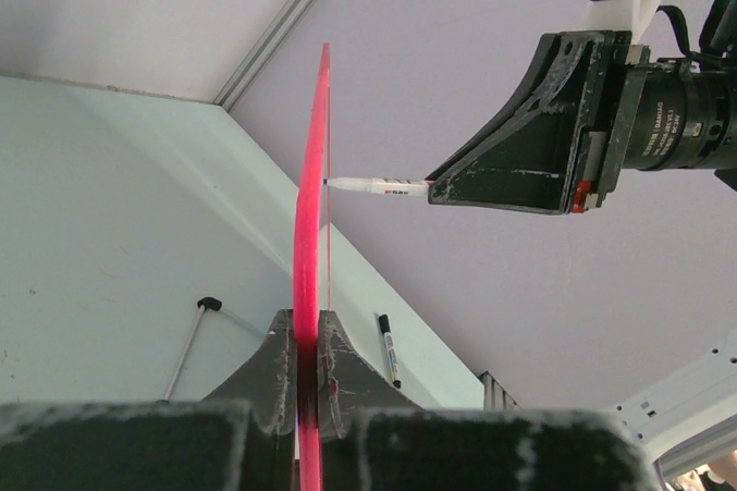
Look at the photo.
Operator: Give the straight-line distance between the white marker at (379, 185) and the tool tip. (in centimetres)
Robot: 17.7 cm
